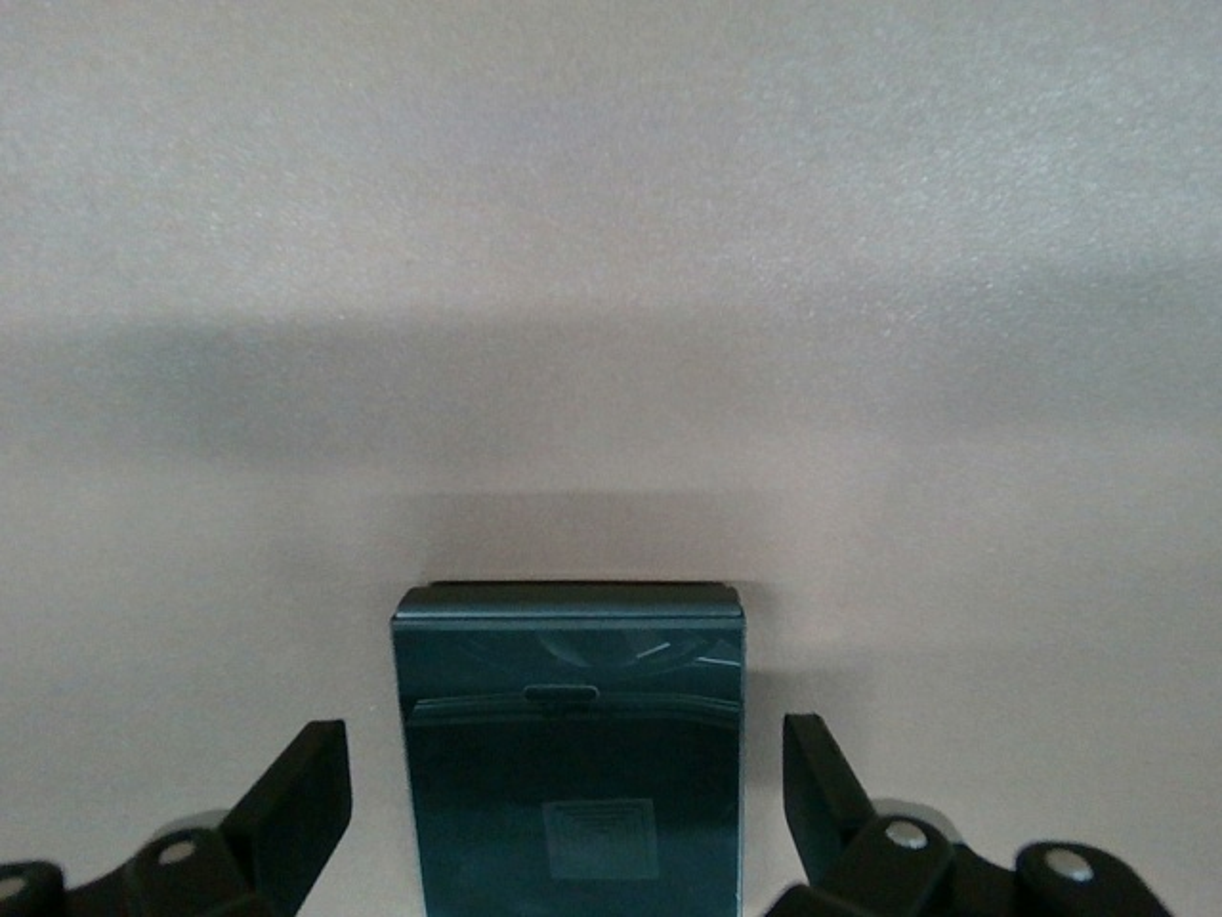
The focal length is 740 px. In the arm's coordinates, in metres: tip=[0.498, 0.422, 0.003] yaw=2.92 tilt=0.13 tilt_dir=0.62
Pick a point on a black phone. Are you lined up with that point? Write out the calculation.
Black phone: pixel (568, 747)
Where the gripper would land: (566, 730)
Offset right in the picture ~ 0.003 m
Offset up in the picture ~ 0.009 m, ignoring height (the point only appears below the landing spot because of the viewpoint)
Picture right, in the arm's axes = (cos(yaw), sin(yaw)) = (cos(2.92), sin(2.92)) = (-0.976, 0.220)
Picture up, in the arm's axes = (-sin(yaw), cos(yaw)) = (-0.220, -0.976)
Move = offset right * picture right + offset up * picture up = 0.003 * (-0.976, 0.220) + 0.009 * (-0.220, -0.976) = (-0.005, -0.008) m
New position = tip + move = (0.498, 0.422) + (-0.005, -0.008) = (0.493, 0.414) m
Length of the move = sqrt((-0.005)**2 + (-0.008)**2) = 0.009 m
Lined up (within 0.02 m)? 0.009 < 0.02, so yes
